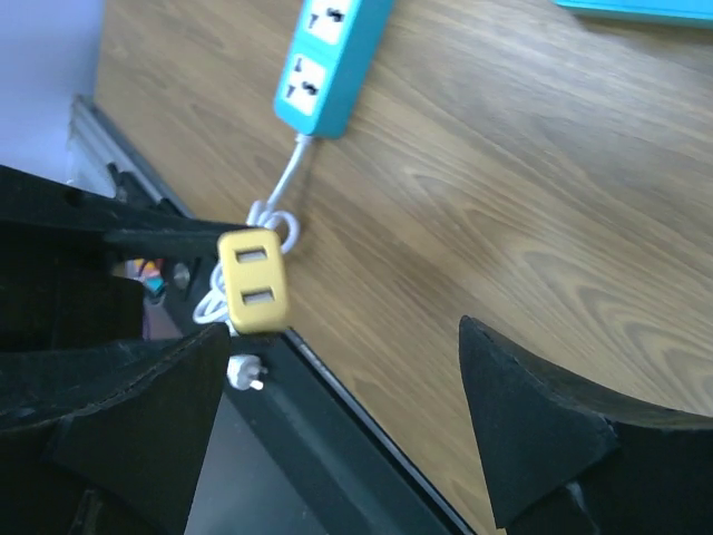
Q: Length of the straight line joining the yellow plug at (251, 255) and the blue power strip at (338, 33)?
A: about 18.1 cm
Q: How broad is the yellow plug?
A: about 2.5 cm
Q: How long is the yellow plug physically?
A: about 4.4 cm
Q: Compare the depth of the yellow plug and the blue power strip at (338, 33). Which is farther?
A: the blue power strip
